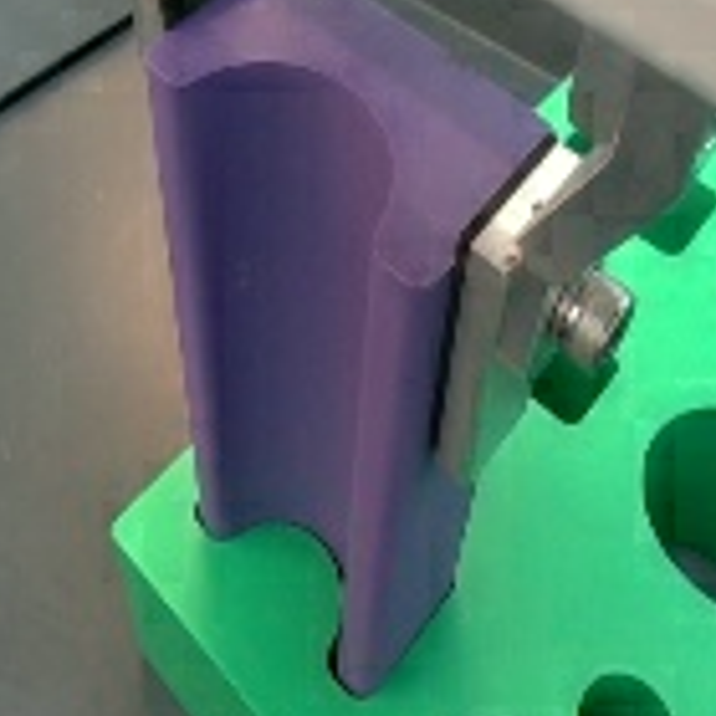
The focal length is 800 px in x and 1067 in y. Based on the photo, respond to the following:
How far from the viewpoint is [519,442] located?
0.726ft

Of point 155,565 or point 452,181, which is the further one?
point 155,565

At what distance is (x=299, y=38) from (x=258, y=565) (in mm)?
101

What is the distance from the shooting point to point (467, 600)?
193 mm

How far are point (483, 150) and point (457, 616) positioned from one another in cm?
9.9

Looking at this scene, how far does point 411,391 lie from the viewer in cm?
12.1

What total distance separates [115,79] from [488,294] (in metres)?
0.34

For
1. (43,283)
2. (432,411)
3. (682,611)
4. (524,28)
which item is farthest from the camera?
(524,28)

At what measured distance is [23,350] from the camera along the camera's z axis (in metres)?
0.30

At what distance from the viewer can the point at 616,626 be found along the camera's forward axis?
19.1cm

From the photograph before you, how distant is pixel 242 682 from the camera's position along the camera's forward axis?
0.18m

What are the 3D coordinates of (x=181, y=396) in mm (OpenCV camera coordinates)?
(-65, 11, 292)

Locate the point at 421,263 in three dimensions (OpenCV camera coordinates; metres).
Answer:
(0.008, -0.009, 0.111)

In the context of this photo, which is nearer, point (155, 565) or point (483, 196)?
point (483, 196)

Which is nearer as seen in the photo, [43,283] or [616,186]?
[616,186]

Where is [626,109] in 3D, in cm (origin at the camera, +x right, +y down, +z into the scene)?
(3.0, -2.1, 9.6)

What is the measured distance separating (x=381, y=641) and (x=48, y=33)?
33.3cm

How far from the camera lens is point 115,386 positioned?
0.29 meters

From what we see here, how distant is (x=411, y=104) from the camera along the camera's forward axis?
0.13 meters

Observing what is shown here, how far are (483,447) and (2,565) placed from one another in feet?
0.61

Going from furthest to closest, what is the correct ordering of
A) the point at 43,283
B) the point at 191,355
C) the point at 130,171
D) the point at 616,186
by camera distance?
the point at 130,171 → the point at 43,283 → the point at 191,355 → the point at 616,186

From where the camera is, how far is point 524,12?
0.45 meters

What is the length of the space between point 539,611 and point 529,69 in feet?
0.90
